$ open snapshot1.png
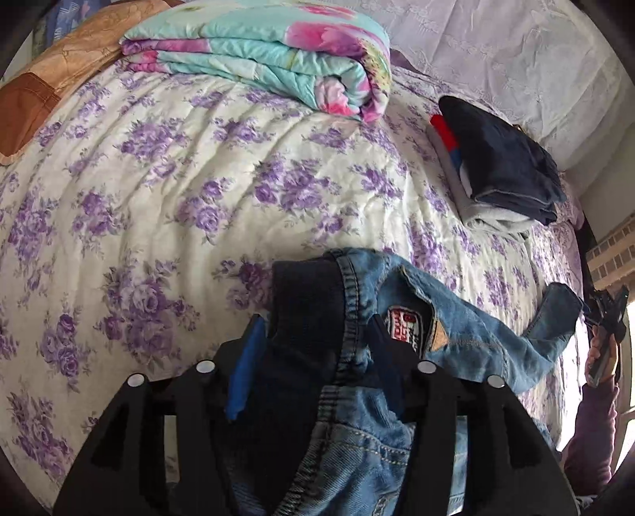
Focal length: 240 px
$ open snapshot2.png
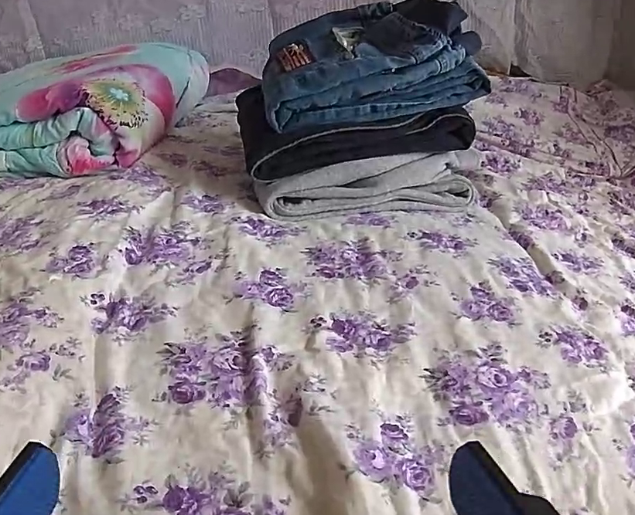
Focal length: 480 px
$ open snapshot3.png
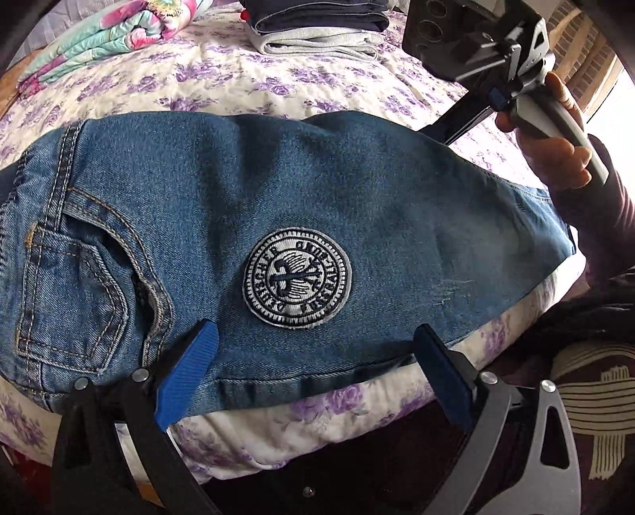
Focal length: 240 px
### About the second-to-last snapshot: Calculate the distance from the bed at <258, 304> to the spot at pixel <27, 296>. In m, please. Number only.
0.161

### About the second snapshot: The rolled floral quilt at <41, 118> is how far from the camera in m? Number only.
0.497

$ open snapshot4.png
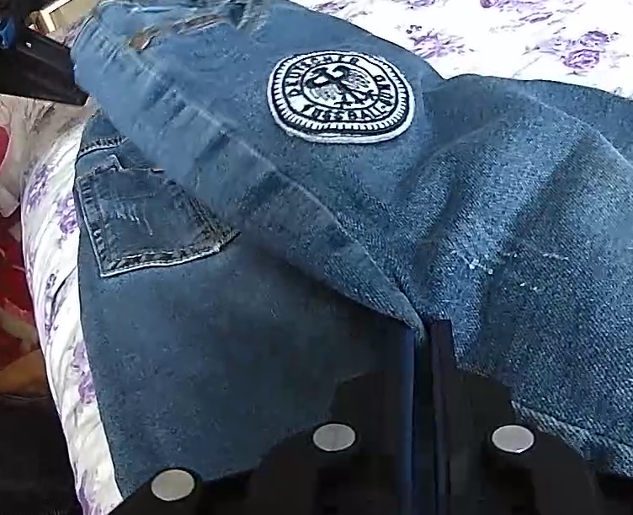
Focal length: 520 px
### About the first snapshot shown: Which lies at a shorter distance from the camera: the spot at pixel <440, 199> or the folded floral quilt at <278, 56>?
folded floral quilt at <278, 56>

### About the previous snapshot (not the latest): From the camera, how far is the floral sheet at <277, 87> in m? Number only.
0.223

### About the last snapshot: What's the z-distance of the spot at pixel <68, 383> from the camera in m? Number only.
0.214

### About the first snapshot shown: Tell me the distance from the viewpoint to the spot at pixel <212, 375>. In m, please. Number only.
0.068

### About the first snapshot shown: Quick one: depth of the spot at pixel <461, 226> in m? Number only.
0.297

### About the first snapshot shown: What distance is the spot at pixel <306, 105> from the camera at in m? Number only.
0.276

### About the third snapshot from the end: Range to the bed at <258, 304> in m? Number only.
0.320

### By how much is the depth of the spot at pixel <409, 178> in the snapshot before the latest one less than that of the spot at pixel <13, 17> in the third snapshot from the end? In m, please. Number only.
0.598

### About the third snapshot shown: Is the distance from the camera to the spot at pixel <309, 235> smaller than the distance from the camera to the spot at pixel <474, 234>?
yes

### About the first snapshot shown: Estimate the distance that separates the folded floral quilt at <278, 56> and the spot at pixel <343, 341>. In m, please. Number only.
0.327

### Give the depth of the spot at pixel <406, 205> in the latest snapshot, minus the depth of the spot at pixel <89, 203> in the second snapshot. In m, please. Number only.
-0.274

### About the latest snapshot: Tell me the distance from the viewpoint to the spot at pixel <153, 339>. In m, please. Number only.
0.177

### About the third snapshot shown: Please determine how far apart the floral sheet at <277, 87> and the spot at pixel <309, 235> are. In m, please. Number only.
0.218

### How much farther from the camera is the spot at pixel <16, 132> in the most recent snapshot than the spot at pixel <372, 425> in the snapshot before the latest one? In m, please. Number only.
0.493

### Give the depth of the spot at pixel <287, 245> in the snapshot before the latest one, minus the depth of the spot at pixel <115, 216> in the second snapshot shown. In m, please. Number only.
-0.298

